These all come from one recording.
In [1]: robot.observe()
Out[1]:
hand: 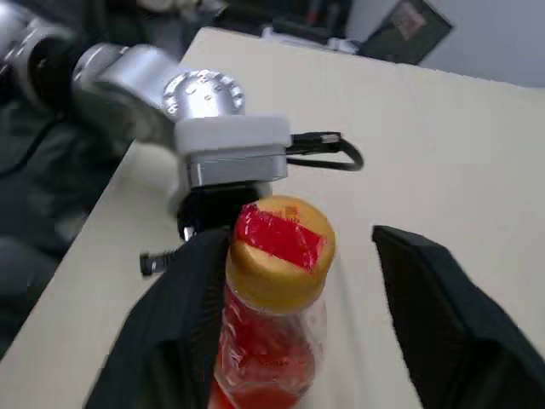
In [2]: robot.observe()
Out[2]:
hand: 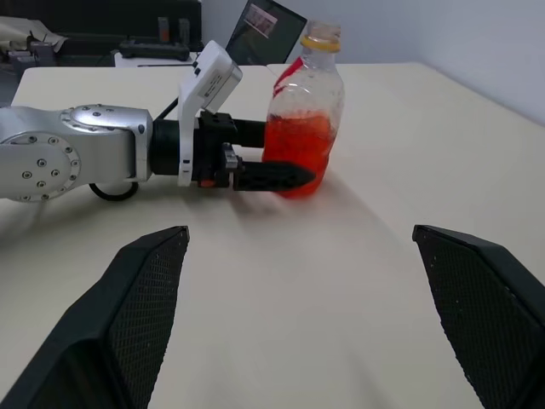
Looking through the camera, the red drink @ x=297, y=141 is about 31.6 centimetres away.
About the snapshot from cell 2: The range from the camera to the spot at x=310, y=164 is 33.7 centimetres.
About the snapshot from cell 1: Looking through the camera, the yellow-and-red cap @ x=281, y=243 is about 9.6 centimetres away.
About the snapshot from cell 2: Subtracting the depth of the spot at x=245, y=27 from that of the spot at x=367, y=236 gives -63.1 centimetres.
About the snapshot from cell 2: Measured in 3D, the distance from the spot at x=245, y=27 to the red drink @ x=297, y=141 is 79.1 centimetres.
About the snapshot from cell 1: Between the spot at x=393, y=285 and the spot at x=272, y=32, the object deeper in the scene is the spot at x=272, y=32.
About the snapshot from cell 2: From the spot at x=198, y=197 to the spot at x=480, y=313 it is 29.6 centimetres.
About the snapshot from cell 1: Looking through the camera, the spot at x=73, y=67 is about 25.1 centimetres away.
